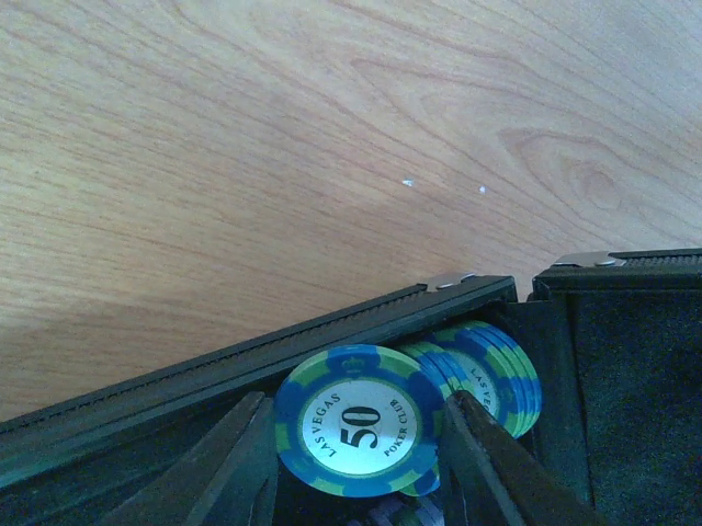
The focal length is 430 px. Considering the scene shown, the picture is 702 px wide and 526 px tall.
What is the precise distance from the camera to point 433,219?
0.160 metres

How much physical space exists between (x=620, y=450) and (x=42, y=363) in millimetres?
173

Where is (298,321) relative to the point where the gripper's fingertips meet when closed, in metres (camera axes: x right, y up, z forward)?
(-0.018, 0.015, 0.042)

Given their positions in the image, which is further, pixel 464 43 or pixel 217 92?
pixel 464 43

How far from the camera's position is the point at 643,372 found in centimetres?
12.9

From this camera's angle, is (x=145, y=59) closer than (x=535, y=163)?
Yes

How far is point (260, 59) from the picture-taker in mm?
129

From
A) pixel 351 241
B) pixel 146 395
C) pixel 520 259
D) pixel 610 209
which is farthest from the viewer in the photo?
pixel 610 209

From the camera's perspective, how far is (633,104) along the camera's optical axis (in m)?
0.216

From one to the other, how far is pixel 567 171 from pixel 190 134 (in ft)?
0.530

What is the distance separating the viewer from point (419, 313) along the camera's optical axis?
0.392ft

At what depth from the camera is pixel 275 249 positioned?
0.133 meters

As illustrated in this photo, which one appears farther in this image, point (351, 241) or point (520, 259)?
point (520, 259)

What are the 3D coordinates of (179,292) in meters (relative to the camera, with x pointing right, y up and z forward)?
(-0.048, -0.008, 0.121)

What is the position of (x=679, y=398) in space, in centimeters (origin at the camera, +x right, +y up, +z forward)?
(9.7, -4.0, 12.5)

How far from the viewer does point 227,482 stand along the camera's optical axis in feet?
0.180

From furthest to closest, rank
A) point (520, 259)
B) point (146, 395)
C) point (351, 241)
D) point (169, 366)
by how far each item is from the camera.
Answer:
1. point (520, 259)
2. point (351, 241)
3. point (169, 366)
4. point (146, 395)

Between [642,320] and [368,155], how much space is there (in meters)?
0.098

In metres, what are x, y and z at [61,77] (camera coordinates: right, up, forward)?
(-0.072, 0.046, 0.106)

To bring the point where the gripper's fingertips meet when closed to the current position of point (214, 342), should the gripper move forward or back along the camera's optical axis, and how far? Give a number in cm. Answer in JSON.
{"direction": "forward", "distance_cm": 3.0}

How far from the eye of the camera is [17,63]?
0.102 meters

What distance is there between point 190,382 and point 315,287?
0.168ft

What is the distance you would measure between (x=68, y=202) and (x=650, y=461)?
0.187 metres

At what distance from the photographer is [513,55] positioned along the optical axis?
0.579ft

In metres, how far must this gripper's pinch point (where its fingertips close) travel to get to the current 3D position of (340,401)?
0.010

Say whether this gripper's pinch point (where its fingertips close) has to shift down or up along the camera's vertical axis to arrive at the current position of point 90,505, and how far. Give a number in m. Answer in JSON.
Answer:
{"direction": "down", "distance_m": 0.027}
